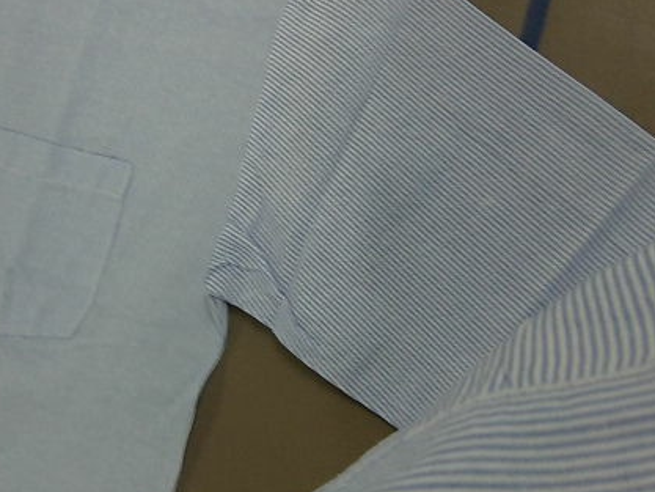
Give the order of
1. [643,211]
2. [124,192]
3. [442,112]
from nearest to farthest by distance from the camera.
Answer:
[643,211] → [442,112] → [124,192]

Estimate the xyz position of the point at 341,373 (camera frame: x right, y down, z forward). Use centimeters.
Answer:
(0.7, 6.5, 37.6)

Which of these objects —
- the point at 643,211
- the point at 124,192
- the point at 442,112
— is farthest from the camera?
the point at 124,192

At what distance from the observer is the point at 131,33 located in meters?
0.422

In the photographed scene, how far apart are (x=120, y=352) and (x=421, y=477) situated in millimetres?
259

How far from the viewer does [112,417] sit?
1.318 ft

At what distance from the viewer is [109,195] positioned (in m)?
0.411

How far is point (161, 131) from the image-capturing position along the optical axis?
0.406 meters

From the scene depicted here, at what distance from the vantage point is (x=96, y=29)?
1.407 feet

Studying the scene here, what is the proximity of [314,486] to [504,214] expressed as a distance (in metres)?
0.166

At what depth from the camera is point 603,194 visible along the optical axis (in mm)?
353

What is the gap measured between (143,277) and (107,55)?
13.8cm

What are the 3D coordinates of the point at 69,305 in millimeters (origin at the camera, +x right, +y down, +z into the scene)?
(-148, 35, 410)

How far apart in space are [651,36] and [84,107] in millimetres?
309

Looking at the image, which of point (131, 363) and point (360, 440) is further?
point (131, 363)

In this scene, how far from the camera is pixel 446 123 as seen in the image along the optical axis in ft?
1.233

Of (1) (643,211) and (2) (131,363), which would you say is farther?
(2) (131,363)

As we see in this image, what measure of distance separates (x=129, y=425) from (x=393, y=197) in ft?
0.625

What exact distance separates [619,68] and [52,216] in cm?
31.4

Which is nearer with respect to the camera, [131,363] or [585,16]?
[585,16]

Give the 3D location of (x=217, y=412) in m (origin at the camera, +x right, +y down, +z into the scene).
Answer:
(-0.059, 0.089, 0.391)

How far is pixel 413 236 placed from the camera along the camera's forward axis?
37.5 centimetres

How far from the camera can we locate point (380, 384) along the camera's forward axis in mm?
370
